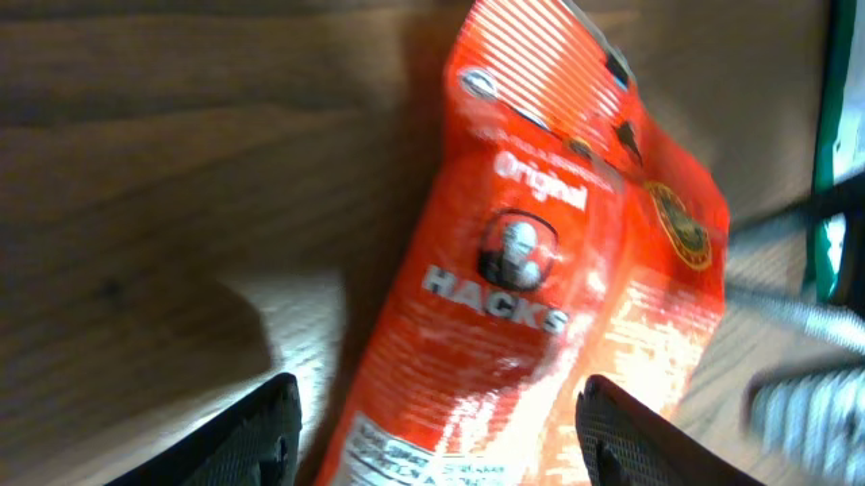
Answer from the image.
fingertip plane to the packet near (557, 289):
13 mm
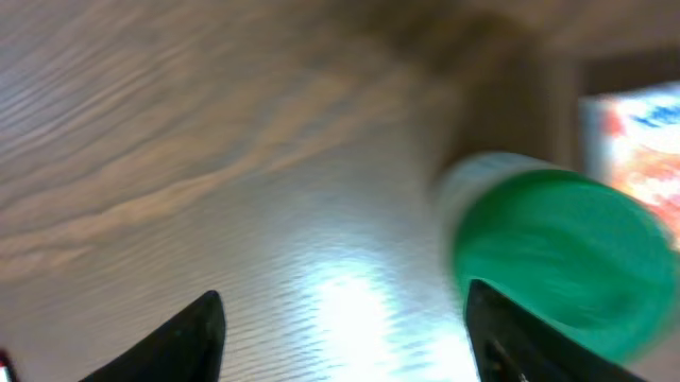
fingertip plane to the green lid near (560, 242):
17 mm
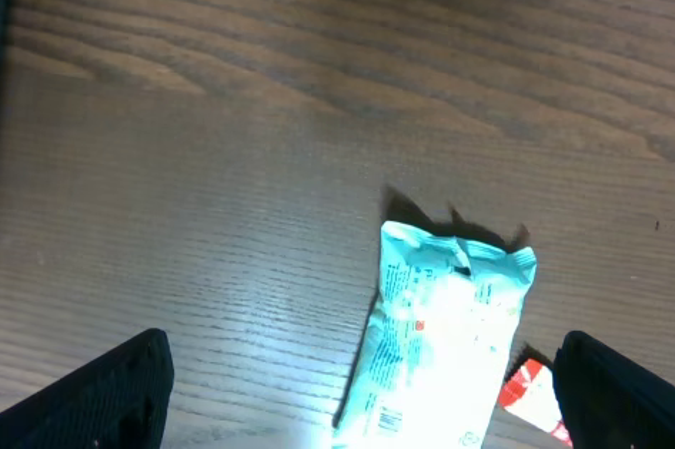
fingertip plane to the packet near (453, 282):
117 mm
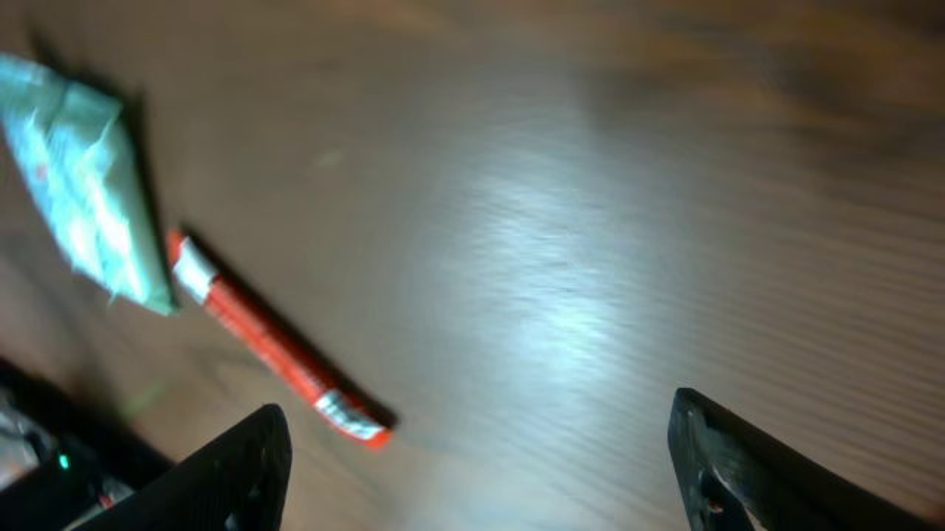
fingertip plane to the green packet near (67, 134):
150 mm
